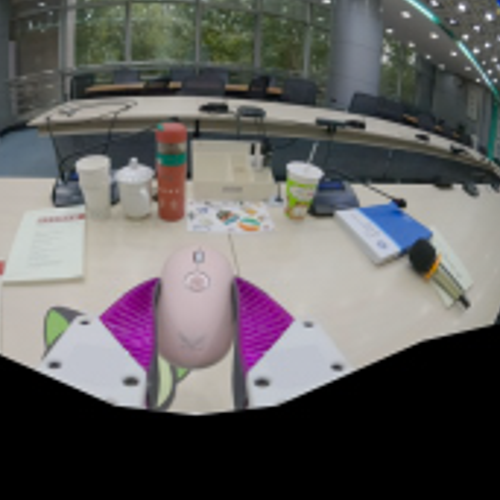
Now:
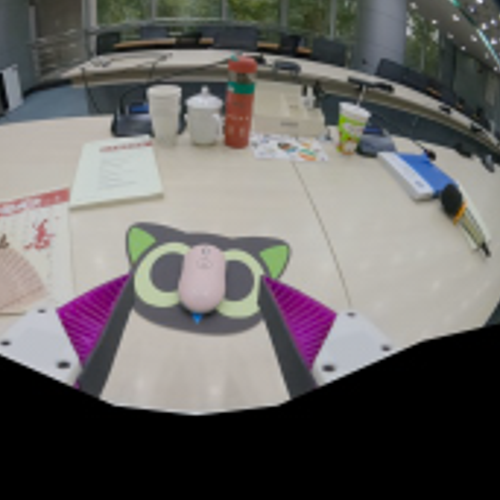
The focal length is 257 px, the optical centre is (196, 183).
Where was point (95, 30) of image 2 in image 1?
[71, 71]
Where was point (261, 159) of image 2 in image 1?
[195, 233]
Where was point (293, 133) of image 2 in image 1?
[238, 198]
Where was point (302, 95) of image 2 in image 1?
[250, 153]
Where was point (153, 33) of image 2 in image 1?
[125, 77]
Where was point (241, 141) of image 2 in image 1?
[174, 214]
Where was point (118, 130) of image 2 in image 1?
[57, 198]
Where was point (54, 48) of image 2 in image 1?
[31, 87]
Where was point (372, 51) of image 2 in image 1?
[346, 85]
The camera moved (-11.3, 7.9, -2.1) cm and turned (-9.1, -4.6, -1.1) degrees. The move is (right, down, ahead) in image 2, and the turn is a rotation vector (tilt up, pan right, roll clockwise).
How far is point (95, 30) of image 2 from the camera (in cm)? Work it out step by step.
Same point in image 1: (71, 71)
Lens distortion: too large to triangulate
Estimated depth: about 406.3 cm
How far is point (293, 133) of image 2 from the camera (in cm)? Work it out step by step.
Same point in image 1: (238, 198)
Lens distortion: too large to triangulate
Estimated depth: about 69.6 cm
